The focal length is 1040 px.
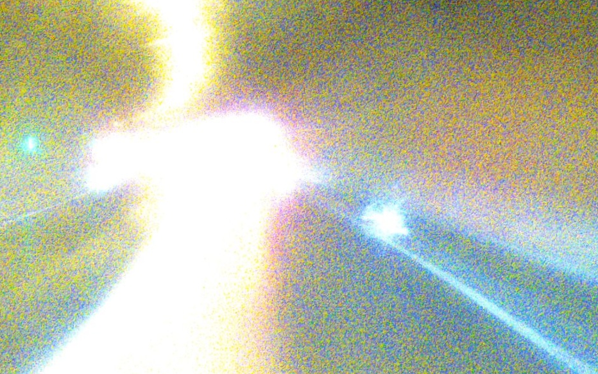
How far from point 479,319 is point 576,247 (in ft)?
10.1

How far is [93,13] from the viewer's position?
2810 centimetres

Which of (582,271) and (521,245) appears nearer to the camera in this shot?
(582,271)

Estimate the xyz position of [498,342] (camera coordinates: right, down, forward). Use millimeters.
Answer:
(1606, 1186, 8418)

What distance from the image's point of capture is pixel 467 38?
17834 mm

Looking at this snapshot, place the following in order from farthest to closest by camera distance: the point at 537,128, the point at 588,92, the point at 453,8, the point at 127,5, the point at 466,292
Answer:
the point at 127,5
the point at 453,8
the point at 537,128
the point at 588,92
the point at 466,292

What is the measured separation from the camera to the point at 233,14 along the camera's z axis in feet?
93.1

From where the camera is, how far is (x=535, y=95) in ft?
48.2

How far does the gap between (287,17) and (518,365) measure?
21.4m

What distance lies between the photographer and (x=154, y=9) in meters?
28.5

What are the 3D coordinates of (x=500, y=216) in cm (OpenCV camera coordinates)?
(303, 42, 1566)

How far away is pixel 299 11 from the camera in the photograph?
28.3m

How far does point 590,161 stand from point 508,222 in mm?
2889

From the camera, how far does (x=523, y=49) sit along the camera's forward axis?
15.1m

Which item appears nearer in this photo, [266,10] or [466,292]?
[466,292]

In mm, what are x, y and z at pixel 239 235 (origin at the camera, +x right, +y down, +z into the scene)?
(-1753, 1356, 30233)

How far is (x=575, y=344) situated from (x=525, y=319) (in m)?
1.03

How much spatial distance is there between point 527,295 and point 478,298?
0.91 meters

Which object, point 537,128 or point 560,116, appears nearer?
point 560,116

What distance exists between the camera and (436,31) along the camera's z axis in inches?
812

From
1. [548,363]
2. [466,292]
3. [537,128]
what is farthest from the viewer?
[537,128]

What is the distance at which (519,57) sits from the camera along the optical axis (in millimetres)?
15270

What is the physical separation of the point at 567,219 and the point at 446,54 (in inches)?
294
